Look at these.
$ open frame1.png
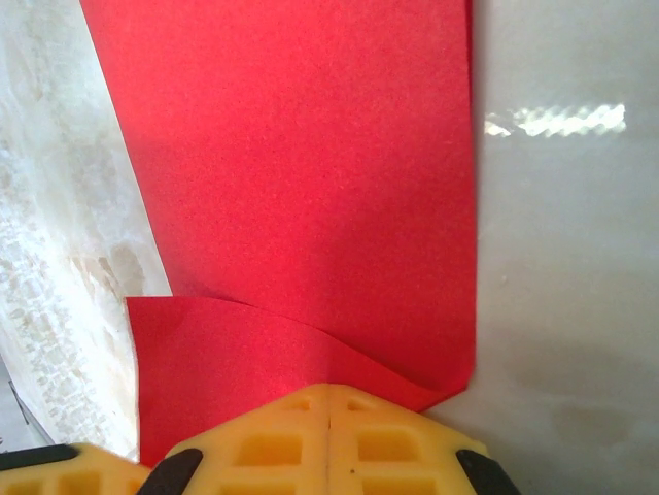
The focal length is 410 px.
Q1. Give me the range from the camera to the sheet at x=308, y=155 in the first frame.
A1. About 7.3 centimeters

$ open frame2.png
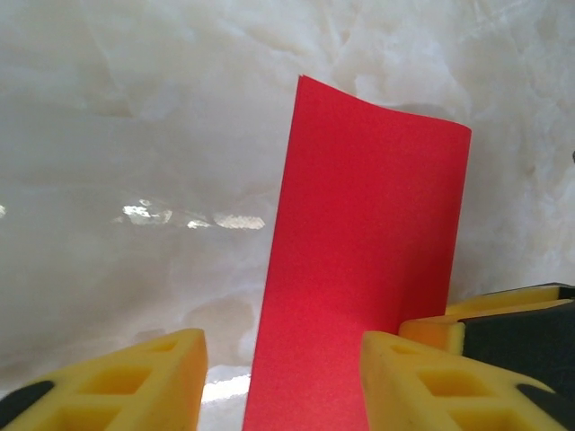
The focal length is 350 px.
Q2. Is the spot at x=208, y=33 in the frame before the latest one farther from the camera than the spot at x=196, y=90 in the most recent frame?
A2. No

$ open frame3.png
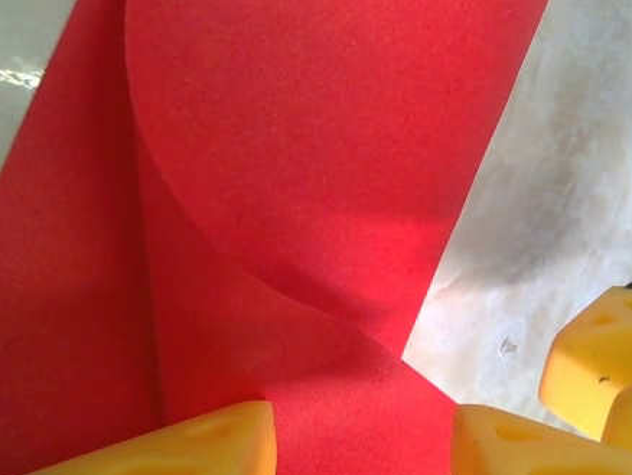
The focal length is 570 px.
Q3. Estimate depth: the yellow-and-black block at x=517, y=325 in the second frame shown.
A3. About 9.7 centimeters

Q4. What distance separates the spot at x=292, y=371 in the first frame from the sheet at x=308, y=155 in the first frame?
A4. About 5.1 centimeters

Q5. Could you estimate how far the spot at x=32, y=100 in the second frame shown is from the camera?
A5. About 8.8 centimeters

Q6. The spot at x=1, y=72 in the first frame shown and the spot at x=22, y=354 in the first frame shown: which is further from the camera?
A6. The spot at x=22, y=354 in the first frame shown

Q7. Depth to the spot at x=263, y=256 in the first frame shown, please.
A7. About 9.1 centimeters

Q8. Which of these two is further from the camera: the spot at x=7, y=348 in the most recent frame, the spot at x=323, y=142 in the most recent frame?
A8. The spot at x=323, y=142 in the most recent frame

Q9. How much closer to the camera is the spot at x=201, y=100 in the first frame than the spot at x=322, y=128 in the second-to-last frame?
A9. 4.6 centimeters

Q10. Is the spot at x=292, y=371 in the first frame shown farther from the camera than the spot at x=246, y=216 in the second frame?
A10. No

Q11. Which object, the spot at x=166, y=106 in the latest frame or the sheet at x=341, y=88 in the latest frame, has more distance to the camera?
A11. The sheet at x=341, y=88 in the latest frame

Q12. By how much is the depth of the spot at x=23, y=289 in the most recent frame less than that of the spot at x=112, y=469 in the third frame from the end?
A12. 3.4 centimeters

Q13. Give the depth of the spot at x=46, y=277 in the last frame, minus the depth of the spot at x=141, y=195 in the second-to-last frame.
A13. -3.1 centimeters

